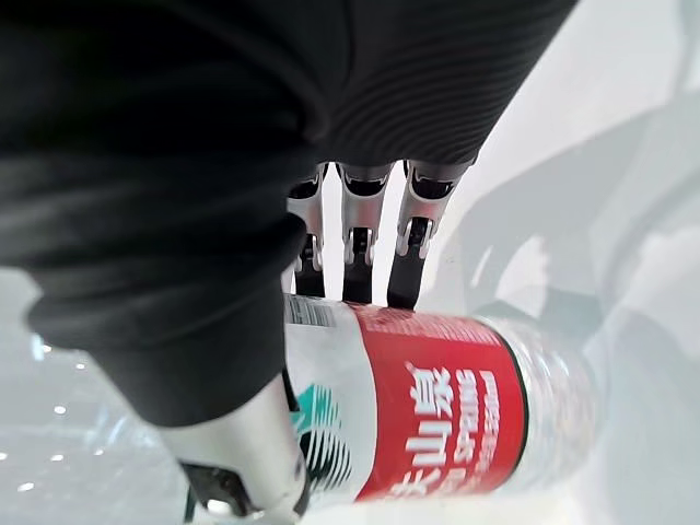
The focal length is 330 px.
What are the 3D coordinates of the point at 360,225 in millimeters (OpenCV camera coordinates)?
(8, -21, 139)

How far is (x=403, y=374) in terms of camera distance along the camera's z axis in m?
0.10

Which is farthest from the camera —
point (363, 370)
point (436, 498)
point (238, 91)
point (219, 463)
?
point (436, 498)

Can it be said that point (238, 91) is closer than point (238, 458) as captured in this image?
Yes

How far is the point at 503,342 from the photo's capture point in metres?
0.13

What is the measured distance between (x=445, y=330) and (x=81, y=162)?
11.0 centimetres

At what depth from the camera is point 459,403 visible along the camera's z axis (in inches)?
4.18

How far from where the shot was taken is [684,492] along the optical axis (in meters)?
0.12

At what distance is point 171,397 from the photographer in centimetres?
6.2

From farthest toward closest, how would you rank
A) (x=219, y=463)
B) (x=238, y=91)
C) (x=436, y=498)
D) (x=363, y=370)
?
(x=436, y=498)
(x=363, y=370)
(x=219, y=463)
(x=238, y=91)

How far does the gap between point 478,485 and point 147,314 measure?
123 mm

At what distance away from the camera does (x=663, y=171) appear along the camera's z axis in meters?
0.14

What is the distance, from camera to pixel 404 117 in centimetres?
6.9

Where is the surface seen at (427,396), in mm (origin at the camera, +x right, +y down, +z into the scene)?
(27, 37, 103)

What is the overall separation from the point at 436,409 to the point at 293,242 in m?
0.07

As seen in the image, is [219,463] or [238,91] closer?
[238,91]

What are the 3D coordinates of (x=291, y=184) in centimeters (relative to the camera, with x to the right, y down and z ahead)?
(-0.9, -1.6, 5.8)

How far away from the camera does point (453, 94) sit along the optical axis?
6.5 centimetres

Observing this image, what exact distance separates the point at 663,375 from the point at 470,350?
0.09 metres

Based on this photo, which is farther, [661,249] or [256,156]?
[661,249]

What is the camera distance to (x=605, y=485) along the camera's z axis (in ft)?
0.47

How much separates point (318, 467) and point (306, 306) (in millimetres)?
48

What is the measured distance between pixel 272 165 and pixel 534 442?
13.0 cm
